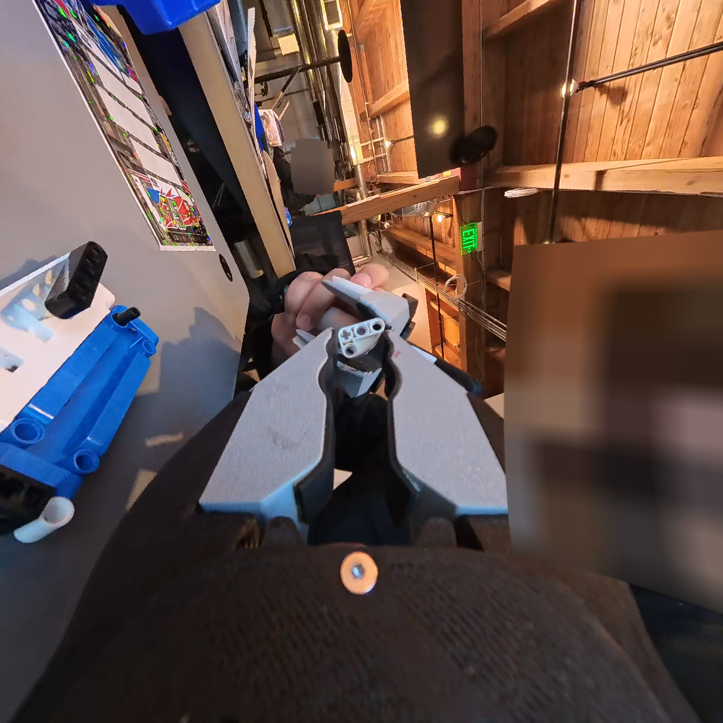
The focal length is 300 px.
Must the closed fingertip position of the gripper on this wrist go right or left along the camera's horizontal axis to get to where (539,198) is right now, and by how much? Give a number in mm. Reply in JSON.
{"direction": "right", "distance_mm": 1883}

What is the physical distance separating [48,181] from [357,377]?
163mm

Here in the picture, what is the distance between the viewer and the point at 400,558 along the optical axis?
52 millimetres

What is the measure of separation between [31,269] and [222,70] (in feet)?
1.276

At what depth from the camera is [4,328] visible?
0.274 ft

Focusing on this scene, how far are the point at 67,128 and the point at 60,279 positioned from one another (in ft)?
0.389

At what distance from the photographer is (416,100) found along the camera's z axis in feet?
10.265

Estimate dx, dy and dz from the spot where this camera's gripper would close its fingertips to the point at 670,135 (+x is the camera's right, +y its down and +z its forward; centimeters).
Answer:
(210.0, -151.9, 190.9)

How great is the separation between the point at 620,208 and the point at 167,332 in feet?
11.443

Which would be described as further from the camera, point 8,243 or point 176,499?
point 8,243

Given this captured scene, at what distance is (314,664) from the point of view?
41 millimetres

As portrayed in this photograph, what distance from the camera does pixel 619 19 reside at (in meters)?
2.118

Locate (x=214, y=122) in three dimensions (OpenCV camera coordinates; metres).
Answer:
(-0.188, -0.305, 0.388)

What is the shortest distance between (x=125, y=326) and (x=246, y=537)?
0.385ft

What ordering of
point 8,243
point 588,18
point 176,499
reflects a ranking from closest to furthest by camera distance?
point 176,499
point 8,243
point 588,18

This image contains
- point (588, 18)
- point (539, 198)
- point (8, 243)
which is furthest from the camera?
point (539, 198)

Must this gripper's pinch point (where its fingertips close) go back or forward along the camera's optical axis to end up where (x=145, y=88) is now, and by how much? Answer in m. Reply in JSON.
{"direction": "forward", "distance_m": 0.155}

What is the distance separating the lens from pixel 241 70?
0.477 metres

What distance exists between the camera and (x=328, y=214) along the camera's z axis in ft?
4.182

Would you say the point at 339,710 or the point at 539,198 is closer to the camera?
the point at 339,710

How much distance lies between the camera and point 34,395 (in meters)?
0.084

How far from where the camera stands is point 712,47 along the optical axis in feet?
5.349

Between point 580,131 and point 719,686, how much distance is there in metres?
3.705

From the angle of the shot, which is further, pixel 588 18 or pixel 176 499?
pixel 588 18

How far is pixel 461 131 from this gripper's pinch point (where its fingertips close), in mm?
4176

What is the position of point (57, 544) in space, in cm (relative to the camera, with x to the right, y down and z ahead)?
(-8.6, 5.1, 8.5)

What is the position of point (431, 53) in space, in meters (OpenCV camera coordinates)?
(0.682, -3.004, 2.960)
